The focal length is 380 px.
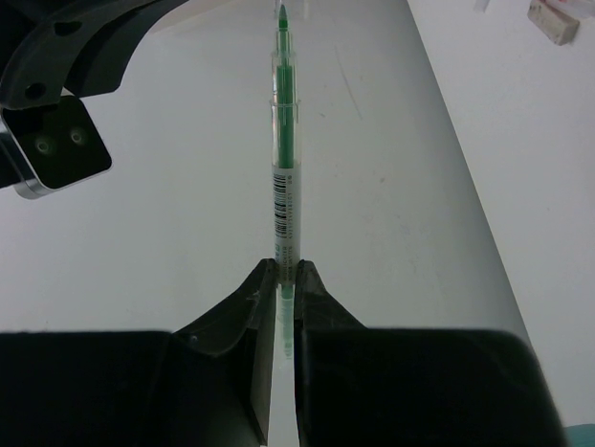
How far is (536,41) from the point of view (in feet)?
1.210

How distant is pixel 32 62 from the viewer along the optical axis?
0.408 feet

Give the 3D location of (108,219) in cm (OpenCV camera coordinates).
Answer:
(-39.8, -0.8, 78.7)

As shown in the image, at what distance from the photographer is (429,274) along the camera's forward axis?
68.3 centimetres

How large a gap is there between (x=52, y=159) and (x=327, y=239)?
58.1cm

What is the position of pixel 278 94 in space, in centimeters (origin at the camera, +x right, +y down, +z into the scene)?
(-0.5, -3.7, 10.9)

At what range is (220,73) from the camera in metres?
0.801

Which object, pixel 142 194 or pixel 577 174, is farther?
pixel 142 194

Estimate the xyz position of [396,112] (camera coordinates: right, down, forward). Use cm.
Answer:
(19.6, -21.9, 73.9)

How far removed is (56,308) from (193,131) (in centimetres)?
46.7

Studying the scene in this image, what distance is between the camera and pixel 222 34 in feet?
2.674

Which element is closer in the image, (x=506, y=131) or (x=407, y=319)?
(x=506, y=131)

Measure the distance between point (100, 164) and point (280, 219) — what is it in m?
0.116

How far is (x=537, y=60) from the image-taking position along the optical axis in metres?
0.375

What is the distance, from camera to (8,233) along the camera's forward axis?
2.682 ft

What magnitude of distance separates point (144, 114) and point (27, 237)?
0.371 meters

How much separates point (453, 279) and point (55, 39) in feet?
2.230

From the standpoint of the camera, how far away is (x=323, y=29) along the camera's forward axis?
794 mm

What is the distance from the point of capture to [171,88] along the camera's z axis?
0.812 meters

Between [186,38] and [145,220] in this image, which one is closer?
[145,220]

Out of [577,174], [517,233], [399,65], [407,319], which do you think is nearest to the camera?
[577,174]

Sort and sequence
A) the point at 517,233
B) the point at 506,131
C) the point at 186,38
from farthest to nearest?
the point at 186,38, the point at 517,233, the point at 506,131

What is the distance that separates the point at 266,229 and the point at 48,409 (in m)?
0.706
